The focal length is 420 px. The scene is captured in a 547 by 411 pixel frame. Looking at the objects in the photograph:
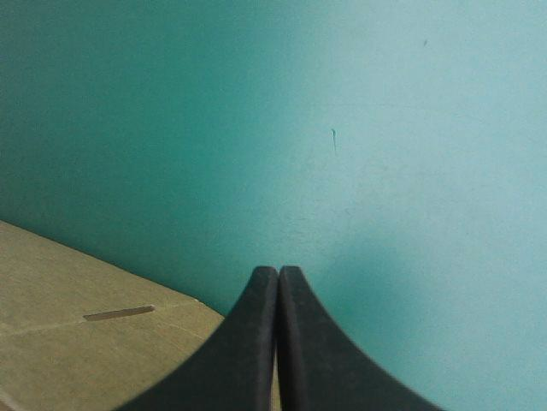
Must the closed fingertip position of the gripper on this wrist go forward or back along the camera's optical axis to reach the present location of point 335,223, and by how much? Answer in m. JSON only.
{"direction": "forward", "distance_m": 0.167}

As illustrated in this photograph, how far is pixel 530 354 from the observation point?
0.826 feet

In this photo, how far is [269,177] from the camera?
305 millimetres

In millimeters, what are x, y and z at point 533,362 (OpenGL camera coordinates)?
(154, -104, -250)

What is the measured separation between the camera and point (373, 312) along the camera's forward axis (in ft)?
0.904

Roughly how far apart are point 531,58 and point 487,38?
0.030 meters

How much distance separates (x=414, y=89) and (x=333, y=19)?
0.261 ft

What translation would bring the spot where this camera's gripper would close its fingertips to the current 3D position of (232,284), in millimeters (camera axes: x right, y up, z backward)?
(-29, -38, -177)

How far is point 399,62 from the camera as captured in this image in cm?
29.7

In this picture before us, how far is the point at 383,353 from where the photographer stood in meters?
0.270

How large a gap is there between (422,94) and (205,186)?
16.7cm

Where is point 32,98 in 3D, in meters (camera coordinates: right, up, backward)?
(-0.203, 0.073, -0.359)

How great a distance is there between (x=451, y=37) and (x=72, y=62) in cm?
29.7

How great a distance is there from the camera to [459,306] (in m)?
0.264

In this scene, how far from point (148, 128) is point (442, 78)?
21.9 cm

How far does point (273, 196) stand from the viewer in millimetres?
302

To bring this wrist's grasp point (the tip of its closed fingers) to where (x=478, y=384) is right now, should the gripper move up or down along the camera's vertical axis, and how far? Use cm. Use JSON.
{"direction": "down", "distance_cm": 8.7}

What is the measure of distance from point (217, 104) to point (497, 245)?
21.5 cm

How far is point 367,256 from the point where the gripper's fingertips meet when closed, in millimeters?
171

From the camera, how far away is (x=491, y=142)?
276 mm

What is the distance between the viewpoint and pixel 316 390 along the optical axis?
0.064 meters

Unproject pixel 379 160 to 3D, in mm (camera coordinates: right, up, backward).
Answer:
(73, 17, -289)
